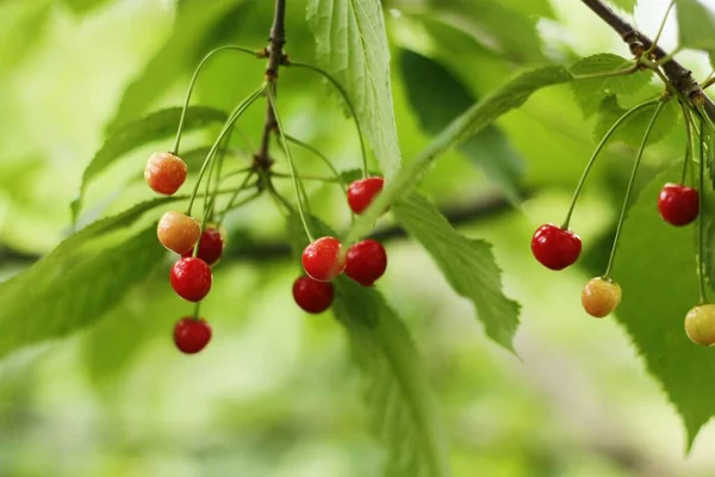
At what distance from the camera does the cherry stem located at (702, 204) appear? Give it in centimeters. Estimated at 32.4 centimetres.
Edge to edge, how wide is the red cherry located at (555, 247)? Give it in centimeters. I'd estimate 1.2 centimetres.
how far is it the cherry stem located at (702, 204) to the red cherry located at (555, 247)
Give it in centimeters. Around 3.8 centimetres.
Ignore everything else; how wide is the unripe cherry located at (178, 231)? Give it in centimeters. Probably around 1.1 centimetres.
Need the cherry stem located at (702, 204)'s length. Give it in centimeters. around 4.5 centimetres
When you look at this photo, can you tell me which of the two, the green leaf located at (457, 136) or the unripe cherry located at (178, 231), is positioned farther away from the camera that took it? The unripe cherry is further away.
